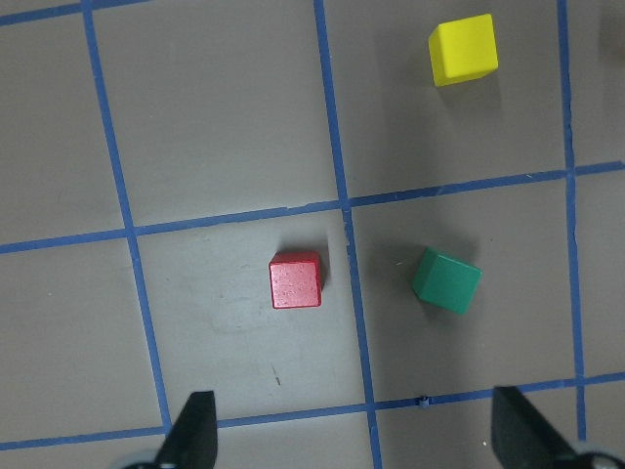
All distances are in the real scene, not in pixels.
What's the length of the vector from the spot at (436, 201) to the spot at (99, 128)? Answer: 36.1 cm
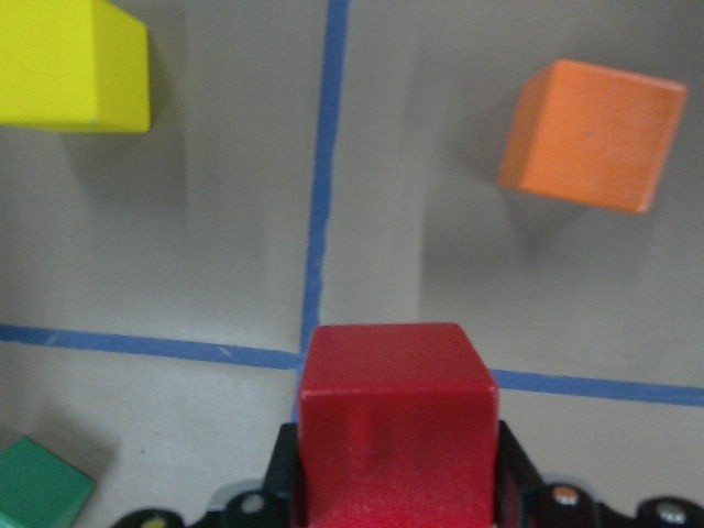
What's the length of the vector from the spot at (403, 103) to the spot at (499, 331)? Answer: 12.0 cm
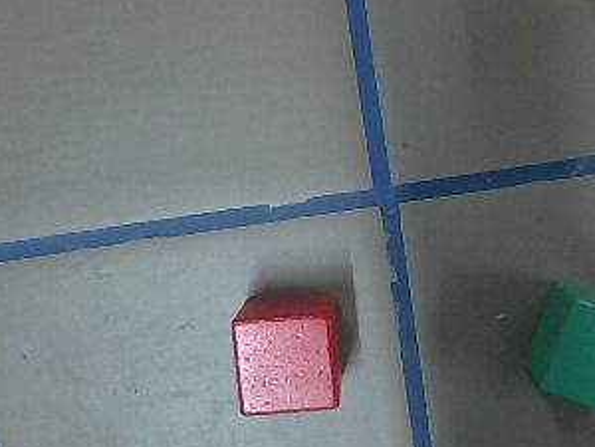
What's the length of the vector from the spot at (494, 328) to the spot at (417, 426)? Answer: 6.8 cm
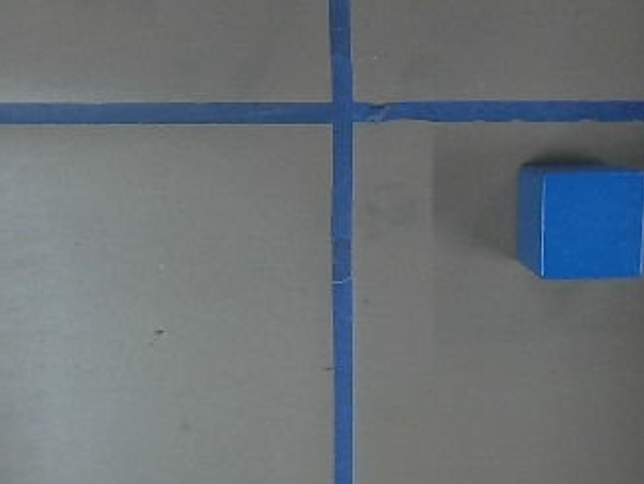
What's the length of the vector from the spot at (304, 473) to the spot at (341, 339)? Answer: 7.6 cm
